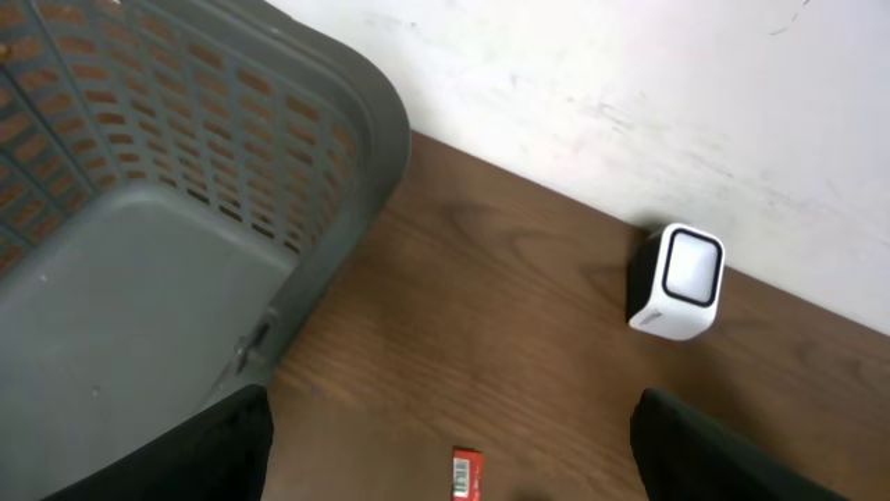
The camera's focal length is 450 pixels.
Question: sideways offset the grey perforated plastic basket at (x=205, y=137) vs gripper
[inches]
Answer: Left 8.1 in

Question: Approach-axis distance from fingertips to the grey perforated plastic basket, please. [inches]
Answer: 12.3 in

